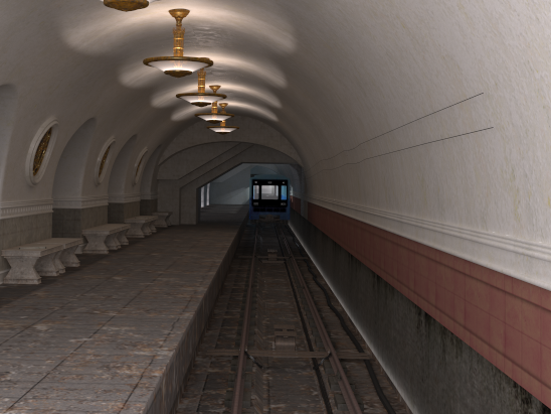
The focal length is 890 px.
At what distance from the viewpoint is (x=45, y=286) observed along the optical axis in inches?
515

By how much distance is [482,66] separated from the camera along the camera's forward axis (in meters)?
5.83

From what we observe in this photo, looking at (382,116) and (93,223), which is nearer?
(382,116)

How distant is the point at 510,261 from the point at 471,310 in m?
1.27

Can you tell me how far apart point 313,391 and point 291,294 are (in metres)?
10.3

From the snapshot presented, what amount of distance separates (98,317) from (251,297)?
9652mm

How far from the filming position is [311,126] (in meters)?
20.2

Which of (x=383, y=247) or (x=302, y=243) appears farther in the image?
(x=302, y=243)

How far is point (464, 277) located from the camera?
295 inches

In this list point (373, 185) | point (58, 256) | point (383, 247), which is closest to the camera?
point (383, 247)

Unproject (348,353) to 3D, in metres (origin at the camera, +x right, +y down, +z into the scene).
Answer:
(1.07, 2.16, 13.57)

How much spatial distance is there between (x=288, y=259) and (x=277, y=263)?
2.14 feet

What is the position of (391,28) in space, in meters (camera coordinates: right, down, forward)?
(0.99, -1.52, 7.62)

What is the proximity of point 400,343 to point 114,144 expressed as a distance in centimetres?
1150

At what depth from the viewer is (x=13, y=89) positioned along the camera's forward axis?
12.1 m

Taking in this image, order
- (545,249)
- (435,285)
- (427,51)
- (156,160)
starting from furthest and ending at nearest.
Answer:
(156,160)
(435,285)
(427,51)
(545,249)

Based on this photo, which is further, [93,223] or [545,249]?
[93,223]

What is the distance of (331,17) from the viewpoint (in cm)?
932

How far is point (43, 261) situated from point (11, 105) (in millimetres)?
3132

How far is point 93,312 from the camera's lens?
10.6 metres

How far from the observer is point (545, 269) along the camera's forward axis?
17.4ft

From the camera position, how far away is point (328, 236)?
23.8 meters

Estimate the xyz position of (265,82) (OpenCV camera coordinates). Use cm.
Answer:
(-20, -267, 1900)
